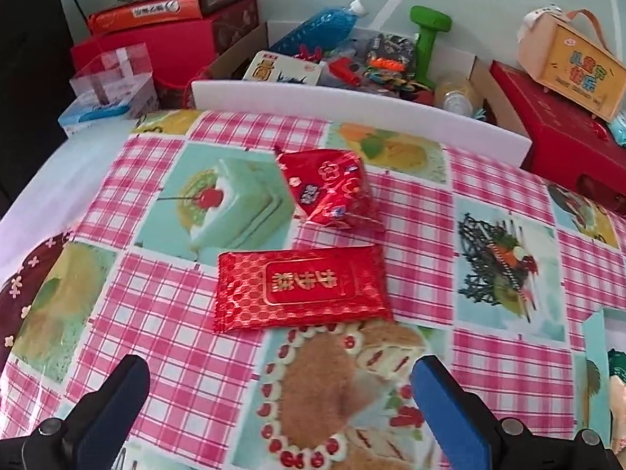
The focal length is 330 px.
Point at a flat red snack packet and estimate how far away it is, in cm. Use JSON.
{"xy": [300, 287], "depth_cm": 21.0}
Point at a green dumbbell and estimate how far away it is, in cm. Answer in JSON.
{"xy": [427, 40], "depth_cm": 41.2}
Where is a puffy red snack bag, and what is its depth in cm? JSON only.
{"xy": [327, 187], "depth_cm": 21.0}
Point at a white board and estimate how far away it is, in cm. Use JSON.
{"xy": [358, 107], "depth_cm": 31.0}
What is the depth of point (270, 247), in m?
0.239
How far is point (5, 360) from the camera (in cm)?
19.2
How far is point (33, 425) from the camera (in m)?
0.166
